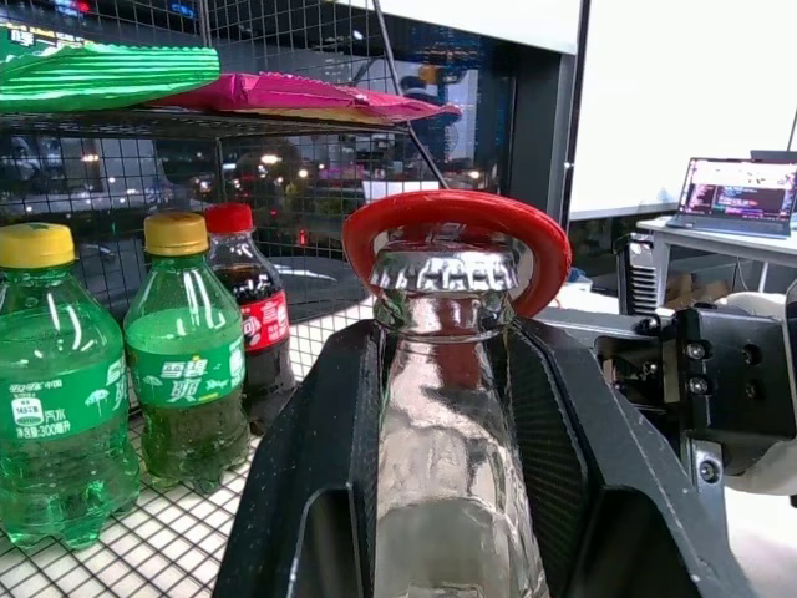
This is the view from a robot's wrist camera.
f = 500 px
**Check the length of the metal cap at <407, 267>. Reply in plain English.**
around 2.7 centimeters

**I want the one farther from the camera, the bottle at <67, 455> or the laptop at <729, 196>. Reply in plain English.**
The farther one is the laptop.

**Depth reading at the metal cap at <407, 267>? Reply in plain English.**
About 9.2 centimeters.

